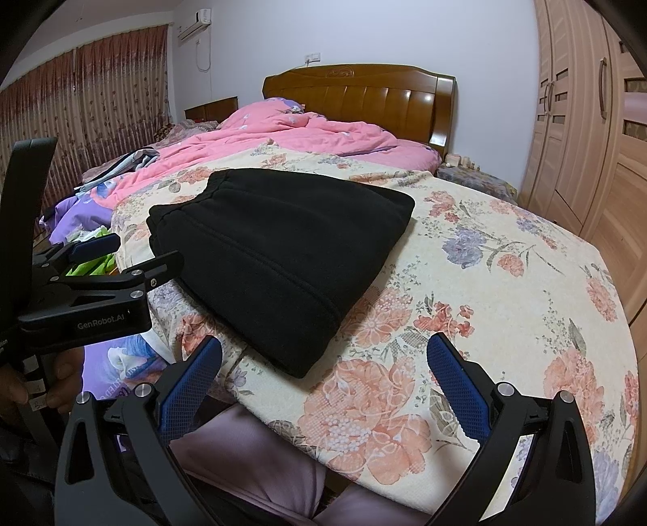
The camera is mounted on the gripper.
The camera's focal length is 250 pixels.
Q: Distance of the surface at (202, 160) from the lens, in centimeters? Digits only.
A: 91
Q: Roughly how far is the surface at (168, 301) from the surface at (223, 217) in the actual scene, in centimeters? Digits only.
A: 12
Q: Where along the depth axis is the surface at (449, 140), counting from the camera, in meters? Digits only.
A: 1.51
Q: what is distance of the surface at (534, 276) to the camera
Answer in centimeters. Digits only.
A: 27
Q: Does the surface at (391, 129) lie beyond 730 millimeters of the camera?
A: Yes.
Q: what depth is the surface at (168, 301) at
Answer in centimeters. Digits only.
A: 26
